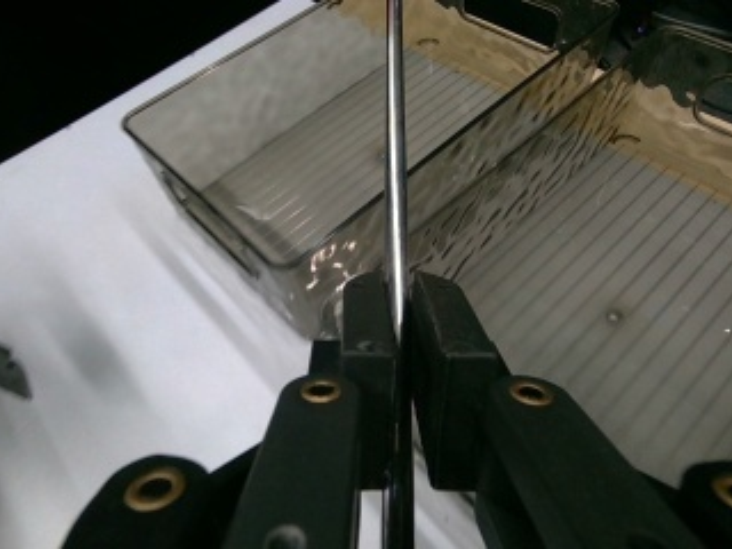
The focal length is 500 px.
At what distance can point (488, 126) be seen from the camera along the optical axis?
261 millimetres

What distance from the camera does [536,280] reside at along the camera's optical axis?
0.927 feet

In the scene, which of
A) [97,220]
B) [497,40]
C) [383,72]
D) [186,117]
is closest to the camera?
[186,117]

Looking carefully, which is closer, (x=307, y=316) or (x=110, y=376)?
(x=307, y=316)

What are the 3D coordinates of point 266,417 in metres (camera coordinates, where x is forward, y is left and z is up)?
(0.253, 0.051, -0.074)

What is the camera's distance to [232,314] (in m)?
0.288

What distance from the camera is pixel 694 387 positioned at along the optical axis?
0.797 ft

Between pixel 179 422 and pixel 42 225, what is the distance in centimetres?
19.4

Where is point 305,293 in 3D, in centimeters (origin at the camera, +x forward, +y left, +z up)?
(22.6, 2.8, -0.9)

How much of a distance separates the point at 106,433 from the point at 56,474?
3.0 cm

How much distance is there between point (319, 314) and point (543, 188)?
155mm

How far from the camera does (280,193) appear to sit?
0.337 metres

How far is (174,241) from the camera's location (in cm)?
32.3

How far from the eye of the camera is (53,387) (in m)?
0.272

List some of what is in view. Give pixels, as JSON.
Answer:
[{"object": "thin metal rod", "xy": [394, 172]}]

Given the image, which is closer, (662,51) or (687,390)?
(687,390)

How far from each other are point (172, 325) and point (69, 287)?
83mm

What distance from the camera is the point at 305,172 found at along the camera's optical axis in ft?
1.129
